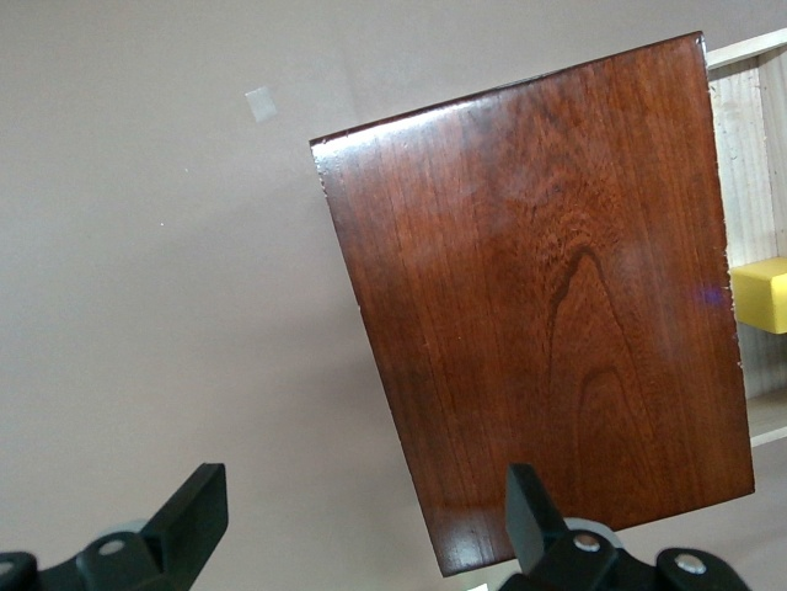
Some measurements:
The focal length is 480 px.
For the block @ (763, 297), what's the left/right correction for the gripper? A rough figure will do. Write numbers in words.
Answer:
right: thirty-one centimetres
With 50 centimetres more along my pointing direction, would I still be short of the block @ (763, 297)?
Answer:
no
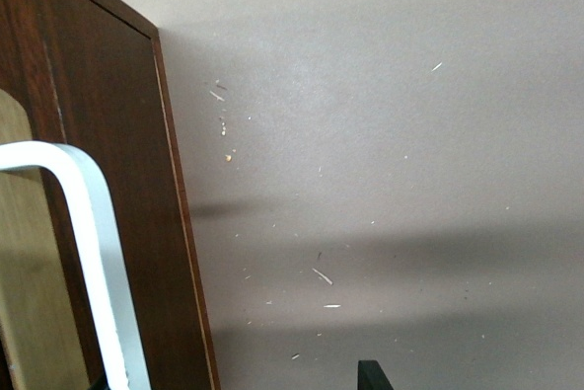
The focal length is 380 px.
For the pale plate @ (3, 236), what's the left/right correction for the gripper? A rough figure will do. Write numbers in words.
Answer:
left: eight centimetres
